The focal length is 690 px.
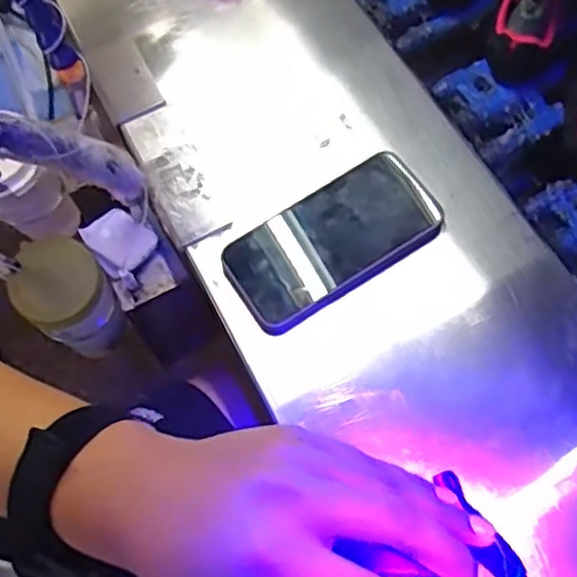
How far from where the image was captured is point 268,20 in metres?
0.63

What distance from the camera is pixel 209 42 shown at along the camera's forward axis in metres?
0.64

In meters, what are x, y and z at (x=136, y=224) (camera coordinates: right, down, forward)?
(-0.135, -0.057, 0.608)

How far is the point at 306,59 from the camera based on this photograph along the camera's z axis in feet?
1.99

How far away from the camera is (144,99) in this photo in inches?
23.33

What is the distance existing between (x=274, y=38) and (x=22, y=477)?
1.478 ft

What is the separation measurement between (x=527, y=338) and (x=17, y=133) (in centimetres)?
38.0

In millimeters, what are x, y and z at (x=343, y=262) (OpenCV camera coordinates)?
(40, -20, 513)

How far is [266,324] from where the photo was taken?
0.50 meters

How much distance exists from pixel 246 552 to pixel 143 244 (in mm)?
385

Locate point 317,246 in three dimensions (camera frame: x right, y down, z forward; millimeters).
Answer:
(21, -33, 527)

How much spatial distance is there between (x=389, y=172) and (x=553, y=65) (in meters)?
0.22

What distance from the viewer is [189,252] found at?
540mm

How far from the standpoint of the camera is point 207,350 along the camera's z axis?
2.328 ft

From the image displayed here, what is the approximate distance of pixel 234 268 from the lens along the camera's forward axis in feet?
1.70

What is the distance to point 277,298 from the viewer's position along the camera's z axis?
503mm
